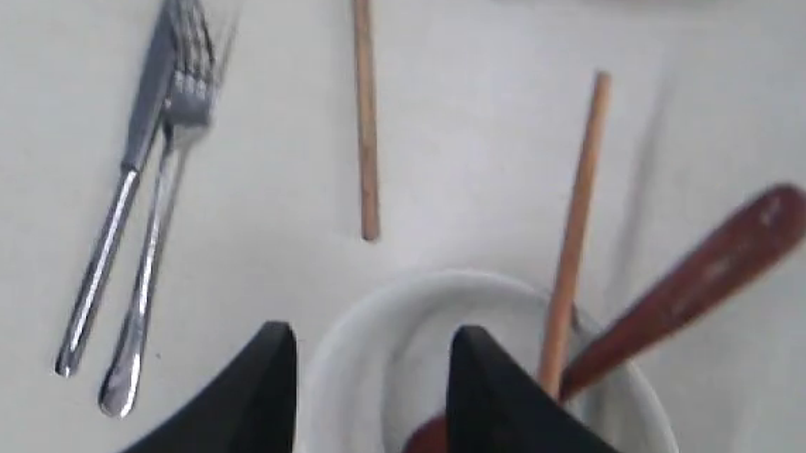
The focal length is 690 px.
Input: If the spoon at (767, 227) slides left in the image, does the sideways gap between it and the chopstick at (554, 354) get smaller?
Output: yes
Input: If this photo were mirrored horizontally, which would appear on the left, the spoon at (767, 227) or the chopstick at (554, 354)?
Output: the spoon
